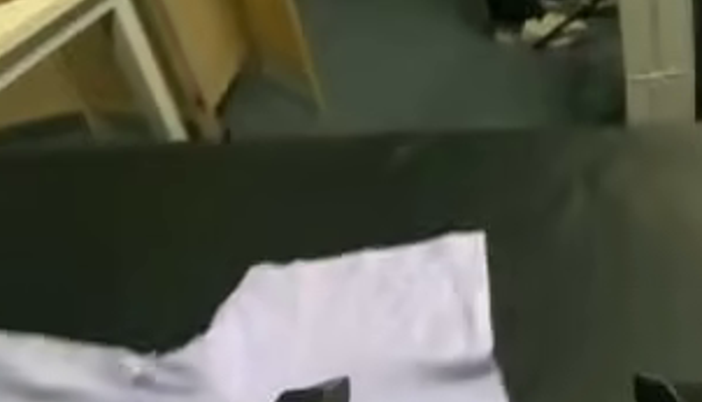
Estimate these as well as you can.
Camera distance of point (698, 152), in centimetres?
47.2 centimetres
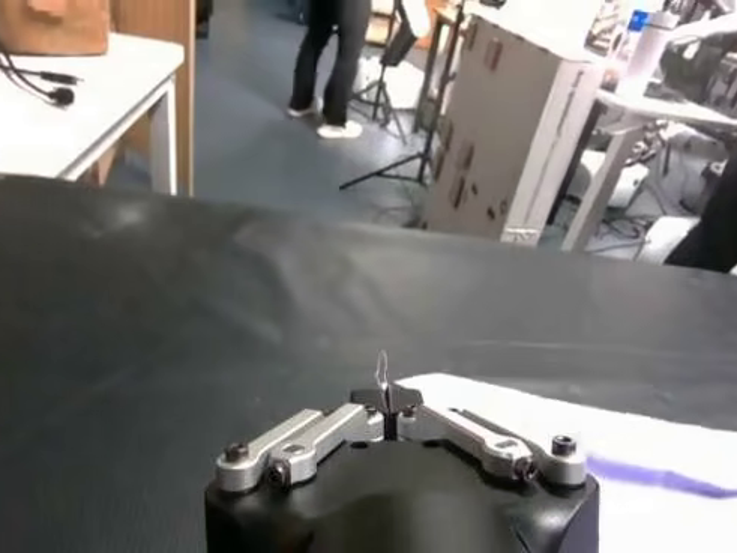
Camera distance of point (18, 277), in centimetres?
36.7 centimetres
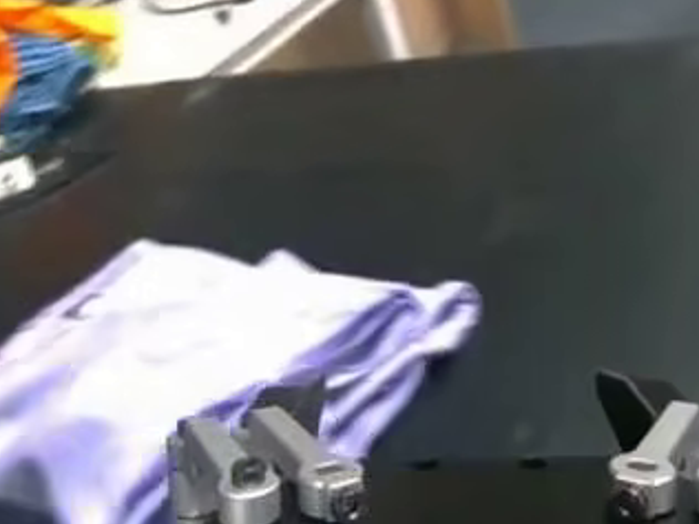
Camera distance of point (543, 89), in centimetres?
57.4 centimetres
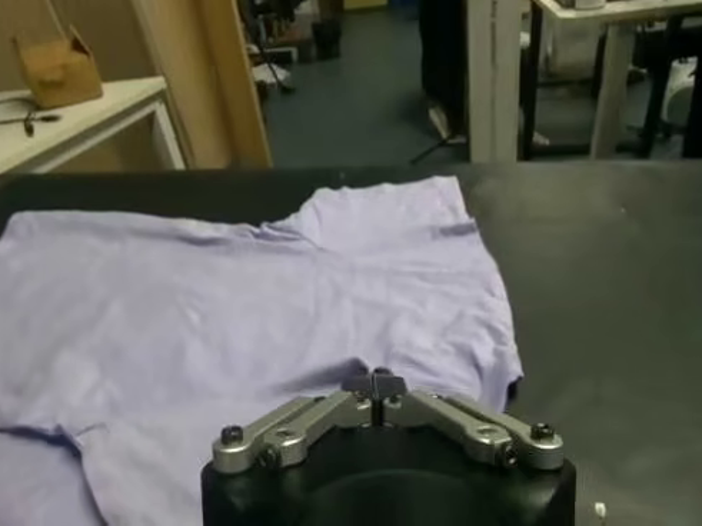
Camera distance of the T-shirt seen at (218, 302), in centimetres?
37.8 centimetres
